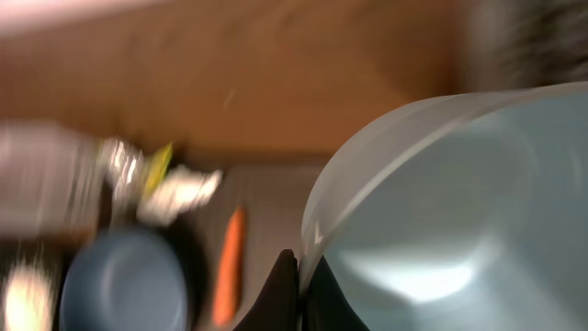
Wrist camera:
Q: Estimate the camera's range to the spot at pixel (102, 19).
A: It's 55.8 centimetres away.
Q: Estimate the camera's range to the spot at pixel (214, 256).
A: It's 40.1 centimetres away.
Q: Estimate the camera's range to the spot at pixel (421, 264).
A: It's 13.9 centimetres away.
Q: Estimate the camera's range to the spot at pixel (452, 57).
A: It's 35.1 centimetres away.
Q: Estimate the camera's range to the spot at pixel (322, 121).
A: It's 38.8 centimetres away.
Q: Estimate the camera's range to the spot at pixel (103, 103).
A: It's 51.9 centimetres away.
